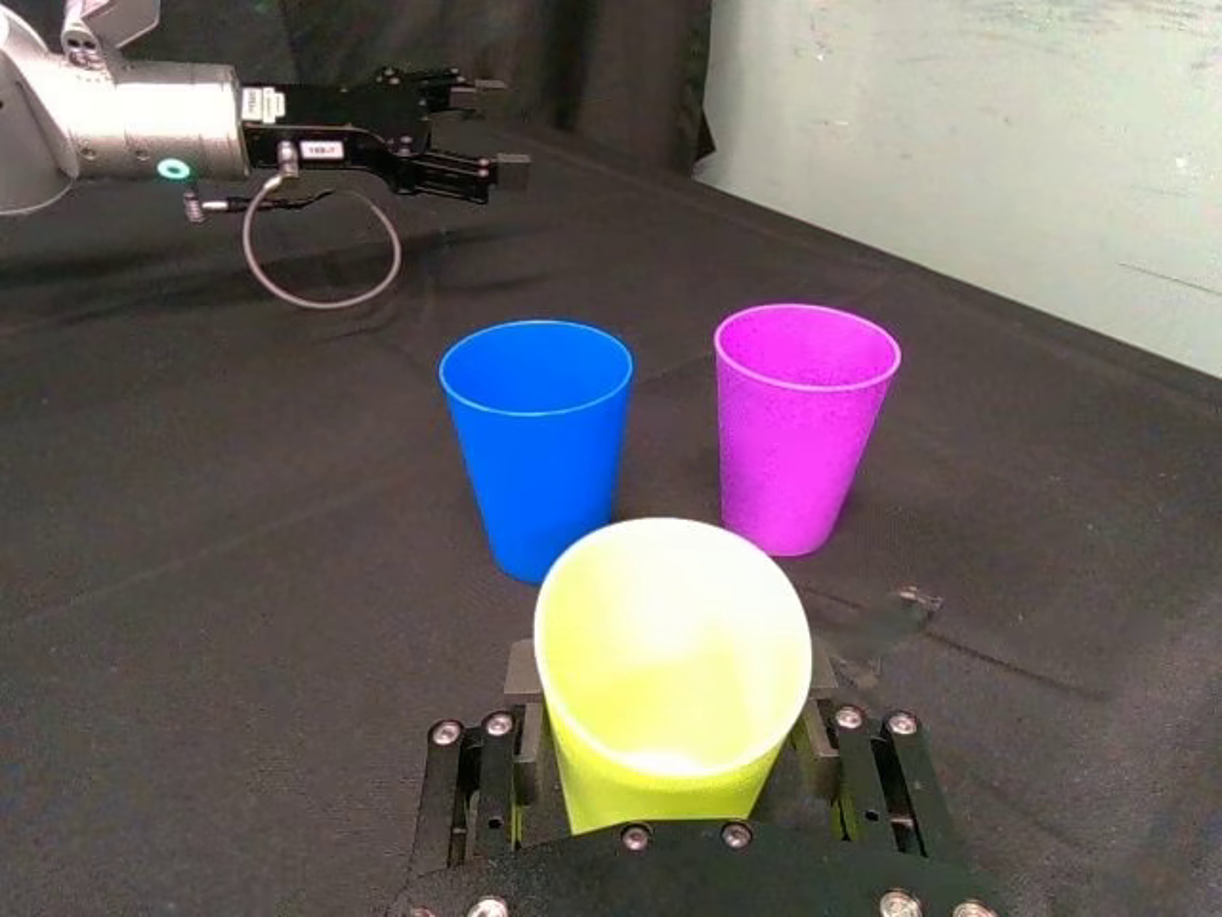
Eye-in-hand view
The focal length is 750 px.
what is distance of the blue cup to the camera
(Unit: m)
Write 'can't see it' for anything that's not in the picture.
0.230 m
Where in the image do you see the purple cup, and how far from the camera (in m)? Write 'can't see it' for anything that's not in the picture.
(802, 426), 0.247 m
